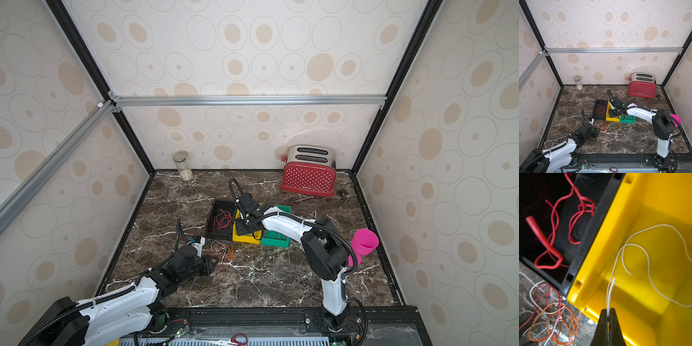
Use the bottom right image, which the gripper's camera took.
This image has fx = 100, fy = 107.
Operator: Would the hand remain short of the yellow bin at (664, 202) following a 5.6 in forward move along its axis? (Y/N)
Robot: N
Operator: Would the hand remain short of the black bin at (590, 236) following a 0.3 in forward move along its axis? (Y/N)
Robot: Y
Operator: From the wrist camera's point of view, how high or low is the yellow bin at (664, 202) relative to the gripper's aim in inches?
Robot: up 3.6 in
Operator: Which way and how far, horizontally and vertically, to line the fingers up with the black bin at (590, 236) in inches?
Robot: left 0.6 in; up 2.7 in
